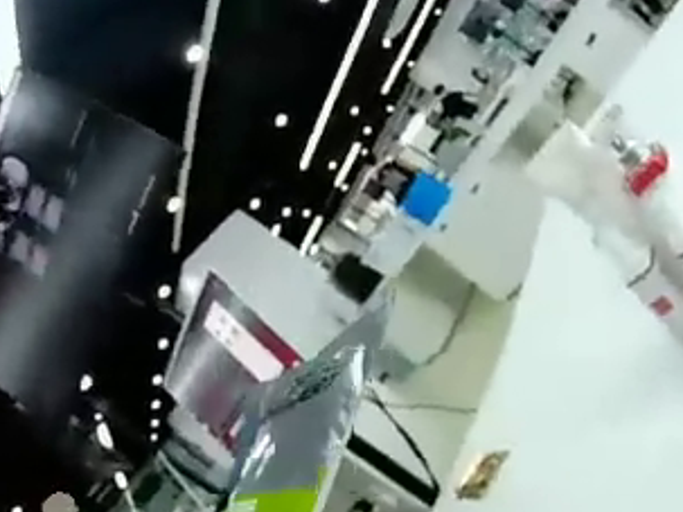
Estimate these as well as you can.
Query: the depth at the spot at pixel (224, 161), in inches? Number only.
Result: 177.3
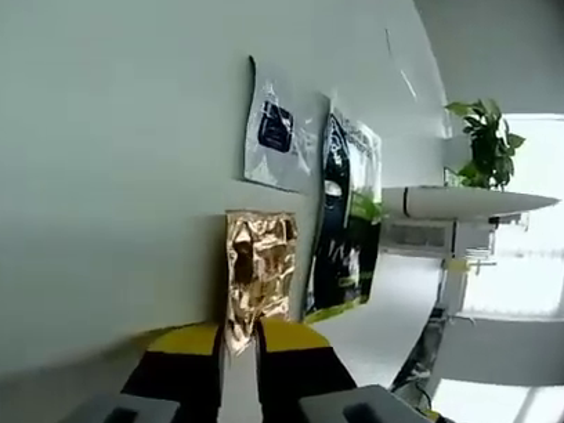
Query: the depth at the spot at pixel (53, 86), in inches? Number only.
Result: 2.5
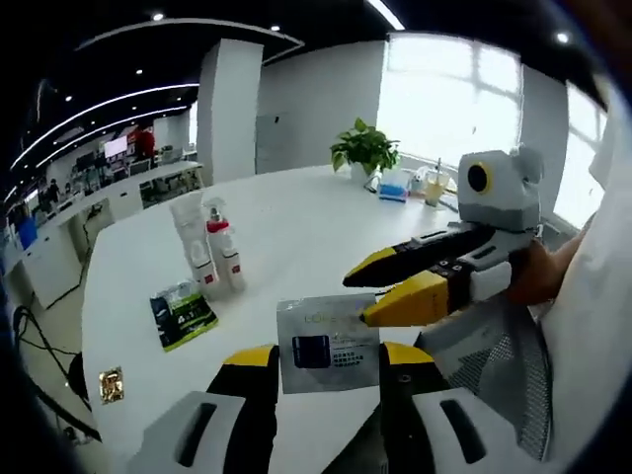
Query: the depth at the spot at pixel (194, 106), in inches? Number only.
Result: 159.6
